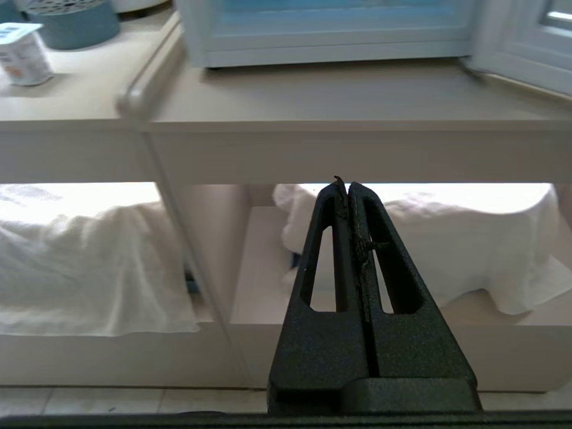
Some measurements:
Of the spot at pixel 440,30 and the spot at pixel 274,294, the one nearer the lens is the spot at pixel 440,30.
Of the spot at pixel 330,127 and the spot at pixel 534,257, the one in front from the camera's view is the spot at pixel 330,127.
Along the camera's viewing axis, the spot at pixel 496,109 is seventeen inches out.
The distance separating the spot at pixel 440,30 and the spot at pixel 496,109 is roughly five inches.
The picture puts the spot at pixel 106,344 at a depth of thirty-six inches.
